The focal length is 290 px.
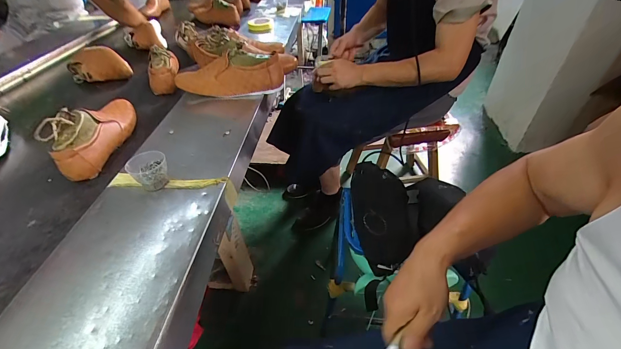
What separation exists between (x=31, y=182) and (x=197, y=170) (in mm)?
379

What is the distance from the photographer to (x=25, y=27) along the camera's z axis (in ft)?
4.823

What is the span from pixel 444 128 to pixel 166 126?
0.918 metres

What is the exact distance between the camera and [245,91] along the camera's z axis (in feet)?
2.468

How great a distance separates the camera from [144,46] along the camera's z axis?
44.93 inches

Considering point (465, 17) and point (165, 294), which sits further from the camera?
point (465, 17)

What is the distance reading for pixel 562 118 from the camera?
1478mm

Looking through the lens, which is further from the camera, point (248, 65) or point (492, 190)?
point (248, 65)

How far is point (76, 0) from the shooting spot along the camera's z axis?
152.0cm

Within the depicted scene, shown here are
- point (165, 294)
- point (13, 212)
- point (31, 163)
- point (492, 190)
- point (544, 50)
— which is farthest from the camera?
point (544, 50)

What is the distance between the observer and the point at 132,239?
43.9 centimetres

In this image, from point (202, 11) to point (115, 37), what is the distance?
1.448ft

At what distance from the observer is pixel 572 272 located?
0.886 ft

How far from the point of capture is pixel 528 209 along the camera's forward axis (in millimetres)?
402

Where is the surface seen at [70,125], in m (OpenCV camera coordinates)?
(-0.501, -0.103, 0.599)

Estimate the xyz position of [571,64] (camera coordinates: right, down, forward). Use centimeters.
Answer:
(117.7, -49.6, 134.8)

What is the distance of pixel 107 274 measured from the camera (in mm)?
396

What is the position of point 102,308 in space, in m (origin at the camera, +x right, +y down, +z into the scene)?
(-0.266, 0.172, 0.363)

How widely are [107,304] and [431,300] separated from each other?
412 mm

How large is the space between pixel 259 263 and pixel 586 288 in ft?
3.654

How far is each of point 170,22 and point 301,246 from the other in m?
1.525

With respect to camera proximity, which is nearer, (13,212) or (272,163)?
(13,212)

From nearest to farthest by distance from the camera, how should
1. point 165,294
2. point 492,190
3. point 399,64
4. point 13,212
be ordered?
point 165,294 < point 492,190 < point 13,212 < point 399,64
